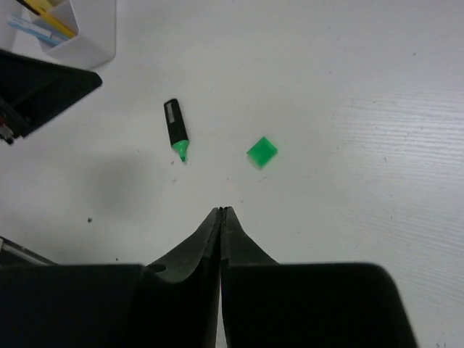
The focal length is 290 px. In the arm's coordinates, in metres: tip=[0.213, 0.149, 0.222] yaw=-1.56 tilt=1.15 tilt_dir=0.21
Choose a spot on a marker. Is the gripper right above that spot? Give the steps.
Marker: at (176, 127)
Spot straight below the gripper: (303, 229)
Gap right in the picture ≈ -0.162 m
Gap up in the picture ≈ 0.146 m
Picture right, in the arm's axes = (cos(yaw), sin(yaw)) = (cos(-1.56), sin(-1.56)) = (0.011, -1.000)
Picture up, in the arm's axes = (-sin(yaw), cos(yaw)) = (1.000, 0.011)
Move = gap right × picture right + gap up × picture up = -0.162 × (0.011, -1.000) + 0.146 × (1.000, 0.011) = (0.144, 0.164) m
Goal = tip + move = (0.213, 0.149) + (0.144, 0.164) = (0.357, 0.313) m
Length of the move = √(0.144² + 0.164²) = 0.218 m
Lined up (within 0.02 m)? 0.218 ≥ 0.02, so no
